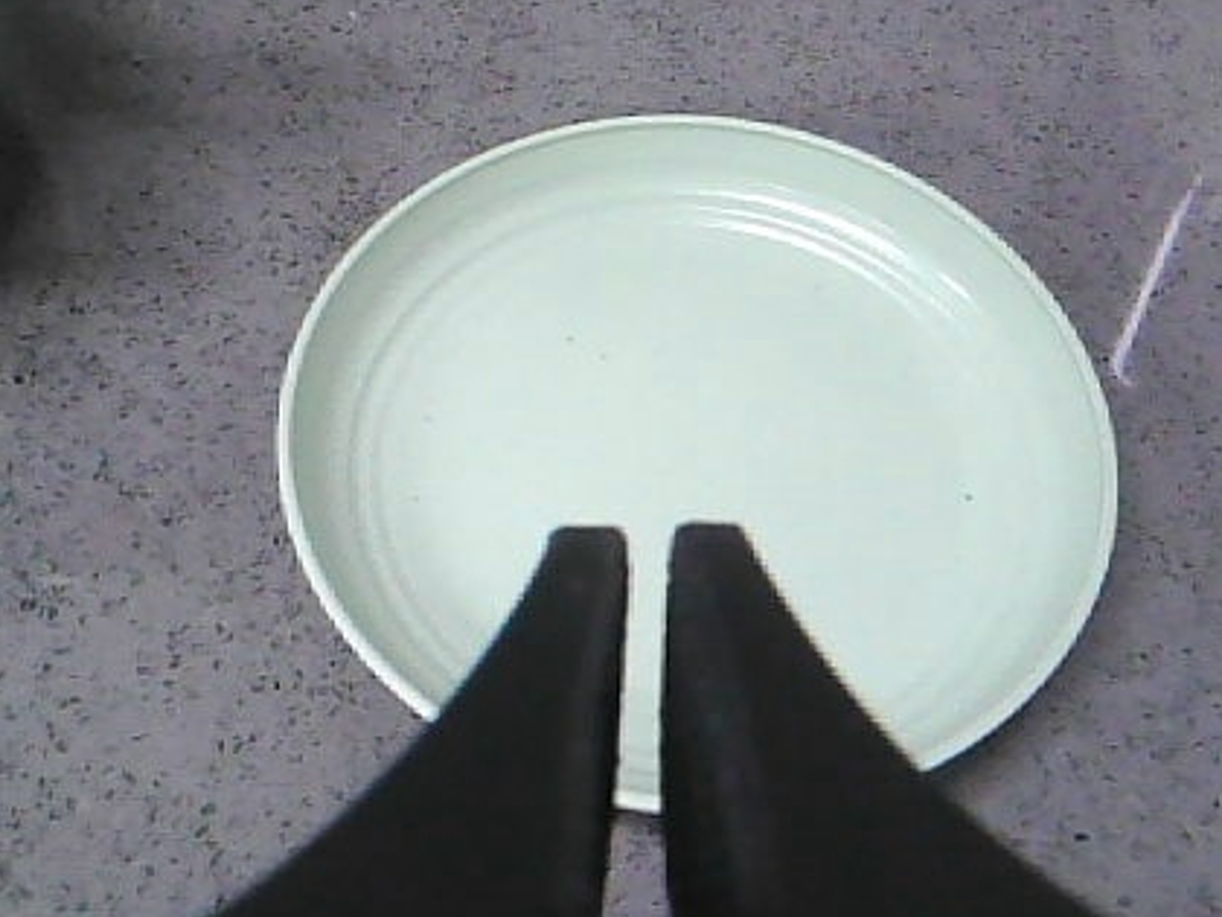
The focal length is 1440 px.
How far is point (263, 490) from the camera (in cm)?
35.6
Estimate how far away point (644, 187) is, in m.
0.405
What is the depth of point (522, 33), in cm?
47.5
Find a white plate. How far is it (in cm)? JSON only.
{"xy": [635, 324], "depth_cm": 38.5}
